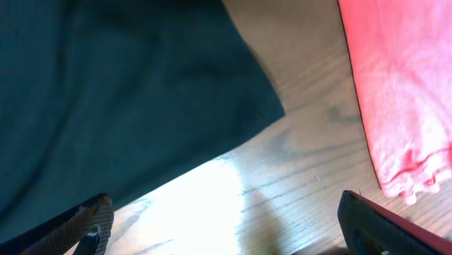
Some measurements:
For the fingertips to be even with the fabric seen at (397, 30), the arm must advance 18 cm.
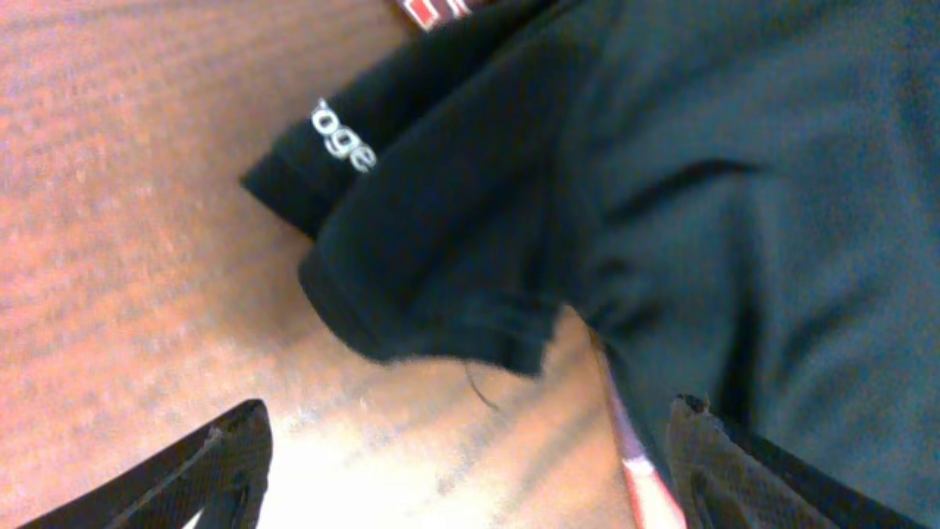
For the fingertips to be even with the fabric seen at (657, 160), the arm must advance 9 cm.
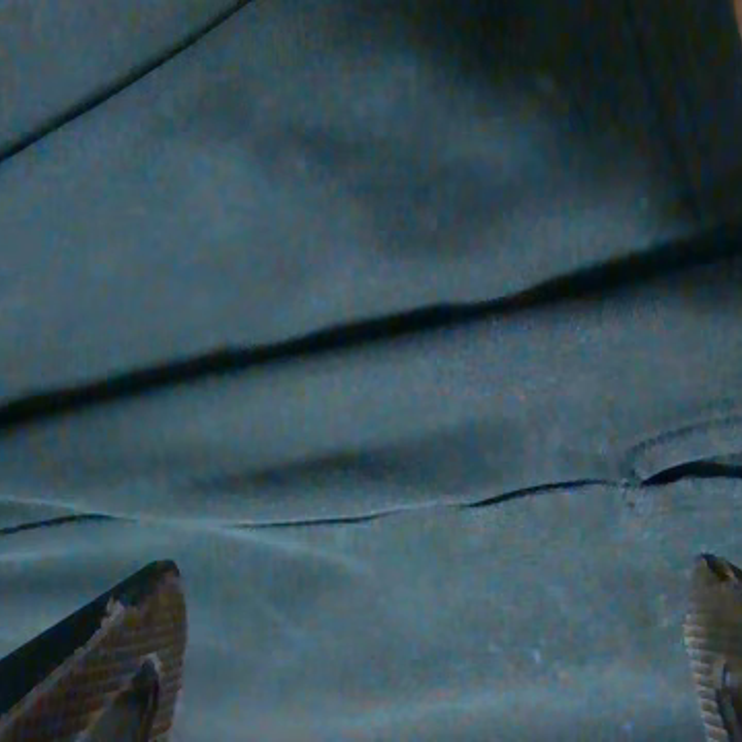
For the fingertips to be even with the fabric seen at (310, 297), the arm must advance 8 cm.
